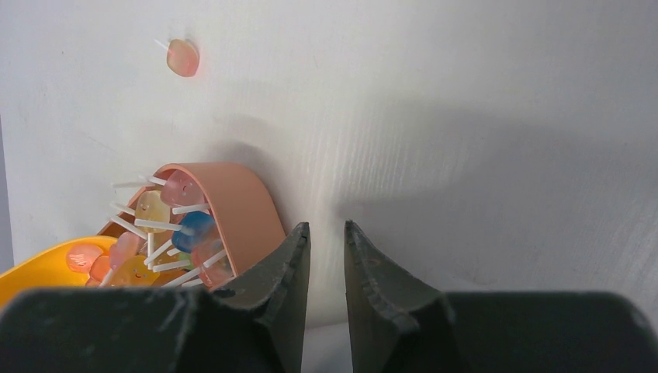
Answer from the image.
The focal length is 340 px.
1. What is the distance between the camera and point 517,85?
4.4 in
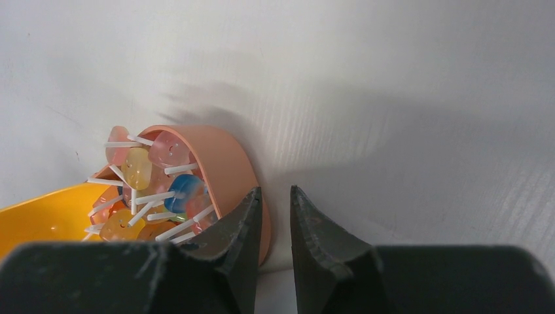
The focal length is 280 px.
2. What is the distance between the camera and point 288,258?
6.8 in
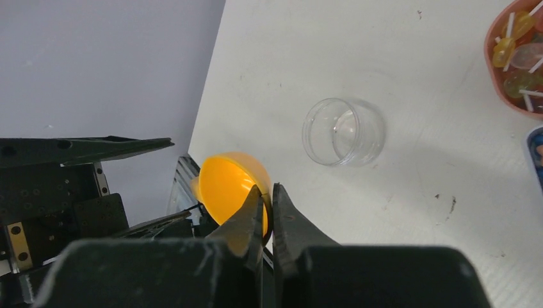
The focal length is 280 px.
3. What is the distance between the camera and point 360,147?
14.4 in
